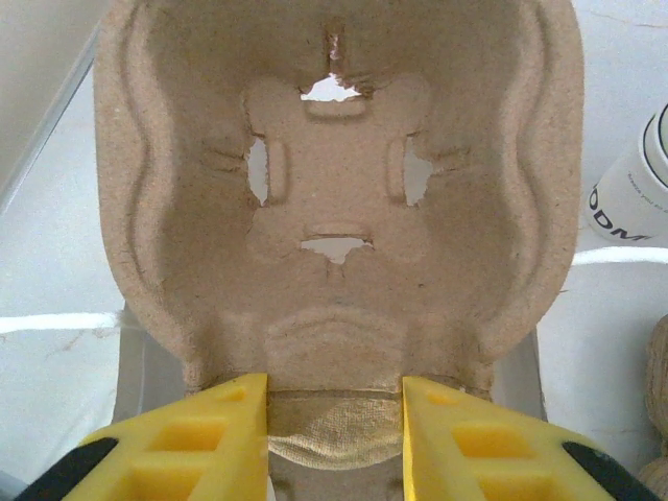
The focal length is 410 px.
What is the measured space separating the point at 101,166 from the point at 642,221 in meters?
0.38

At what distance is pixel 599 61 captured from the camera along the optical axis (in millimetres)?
428

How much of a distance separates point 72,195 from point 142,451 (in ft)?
1.56

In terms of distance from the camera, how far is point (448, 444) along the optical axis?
6.4 centimetres

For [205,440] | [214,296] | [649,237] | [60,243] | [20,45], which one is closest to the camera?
[205,440]

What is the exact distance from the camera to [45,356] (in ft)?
1.31

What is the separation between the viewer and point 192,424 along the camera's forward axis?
72 mm

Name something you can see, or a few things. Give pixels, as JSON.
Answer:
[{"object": "brown pulp carrier", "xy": [334, 166]}]

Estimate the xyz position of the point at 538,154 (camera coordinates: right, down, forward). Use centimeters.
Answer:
(4.1, -1.9, 8.2)

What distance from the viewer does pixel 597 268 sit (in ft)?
1.20

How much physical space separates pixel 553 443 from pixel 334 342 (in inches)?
1.75

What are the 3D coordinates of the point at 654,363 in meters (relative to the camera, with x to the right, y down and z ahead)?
(0.236, 0.083, 0.297)

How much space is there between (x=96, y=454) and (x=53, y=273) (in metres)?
0.45

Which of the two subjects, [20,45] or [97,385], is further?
[20,45]

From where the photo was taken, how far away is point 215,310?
0.09m

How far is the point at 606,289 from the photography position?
1.181 ft

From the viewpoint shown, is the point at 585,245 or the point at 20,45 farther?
the point at 20,45

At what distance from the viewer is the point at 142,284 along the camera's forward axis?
0.280ft
